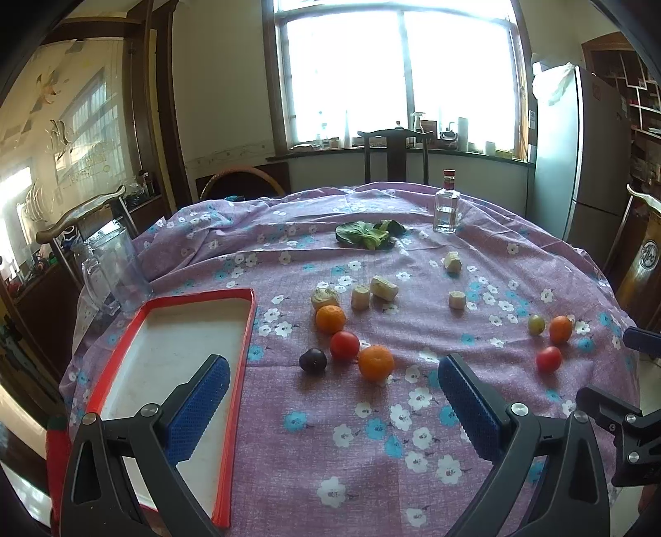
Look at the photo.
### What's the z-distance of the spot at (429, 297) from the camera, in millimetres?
346 mm

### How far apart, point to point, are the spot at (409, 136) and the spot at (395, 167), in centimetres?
22 cm

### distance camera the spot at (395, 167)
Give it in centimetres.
140 cm

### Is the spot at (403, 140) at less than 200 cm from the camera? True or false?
true

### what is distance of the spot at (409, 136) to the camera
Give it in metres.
1.32 m

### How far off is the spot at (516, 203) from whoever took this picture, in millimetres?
1449 mm

